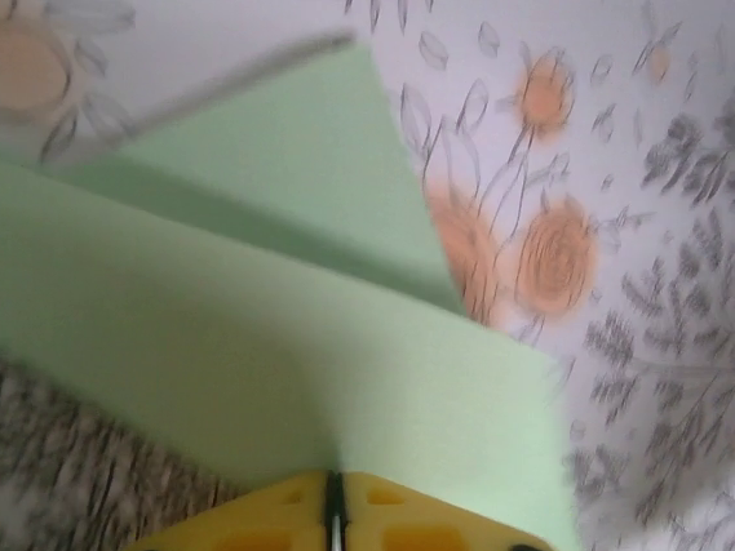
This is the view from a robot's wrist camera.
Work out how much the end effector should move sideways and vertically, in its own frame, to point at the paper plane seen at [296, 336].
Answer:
0.7 centimeters left, 3.0 centimeters up
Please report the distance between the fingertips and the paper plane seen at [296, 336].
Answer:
~3.1 centimeters
